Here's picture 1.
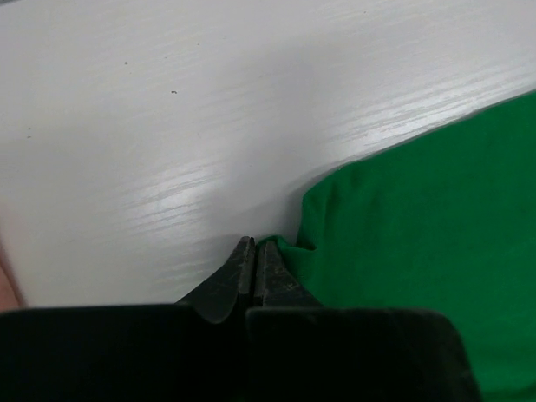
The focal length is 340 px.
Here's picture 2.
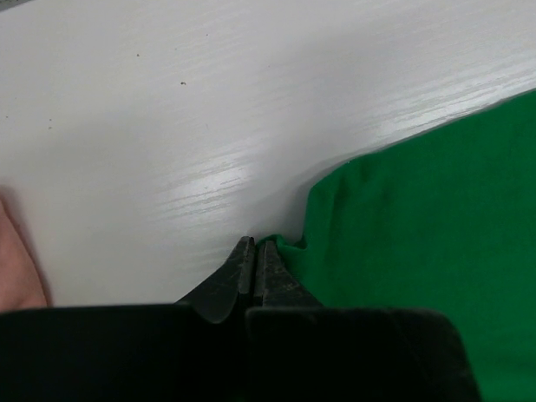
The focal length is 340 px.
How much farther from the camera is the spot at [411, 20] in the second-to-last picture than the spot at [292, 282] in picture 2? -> 4.8 cm.
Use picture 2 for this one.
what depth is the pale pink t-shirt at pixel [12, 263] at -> 15.2 cm.
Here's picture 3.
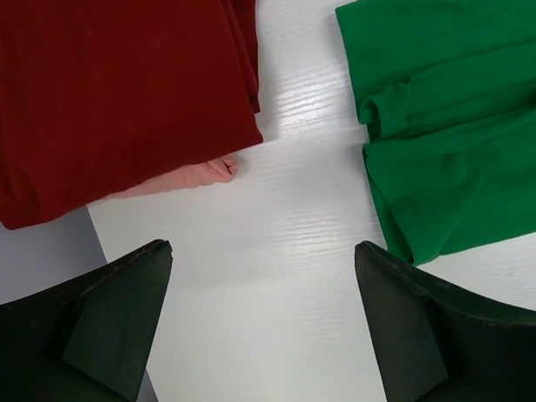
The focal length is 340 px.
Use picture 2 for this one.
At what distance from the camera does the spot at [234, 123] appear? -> 14.5 cm.
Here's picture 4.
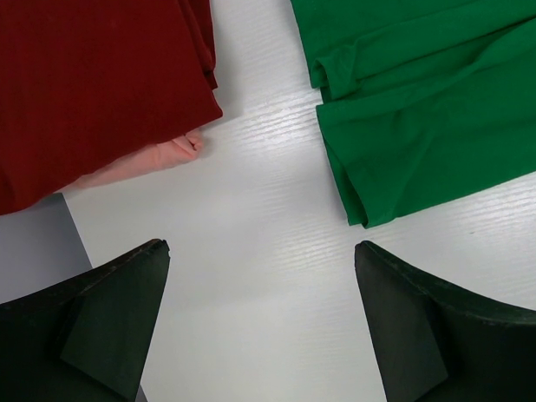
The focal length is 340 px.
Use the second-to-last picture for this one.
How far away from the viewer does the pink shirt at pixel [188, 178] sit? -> 27.8 cm.
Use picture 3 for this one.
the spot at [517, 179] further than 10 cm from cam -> Yes.
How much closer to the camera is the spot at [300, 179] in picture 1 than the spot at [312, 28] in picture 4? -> 10.3 cm.
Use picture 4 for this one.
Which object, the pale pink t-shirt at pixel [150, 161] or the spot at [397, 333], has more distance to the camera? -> The pale pink t-shirt at pixel [150, 161].
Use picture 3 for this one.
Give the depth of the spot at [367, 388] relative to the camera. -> 31.6 cm.
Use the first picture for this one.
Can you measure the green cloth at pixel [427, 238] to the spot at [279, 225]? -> 6.7 cm.
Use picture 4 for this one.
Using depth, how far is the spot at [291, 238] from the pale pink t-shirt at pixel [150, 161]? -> 13.9 cm.
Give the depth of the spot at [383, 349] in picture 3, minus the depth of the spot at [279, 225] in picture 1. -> -4.3 cm.
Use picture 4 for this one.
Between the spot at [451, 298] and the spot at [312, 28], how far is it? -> 23.0 cm.
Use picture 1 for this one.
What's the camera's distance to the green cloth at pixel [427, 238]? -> 15.0 cm.
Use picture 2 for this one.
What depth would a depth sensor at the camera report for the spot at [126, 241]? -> 15.7 cm.
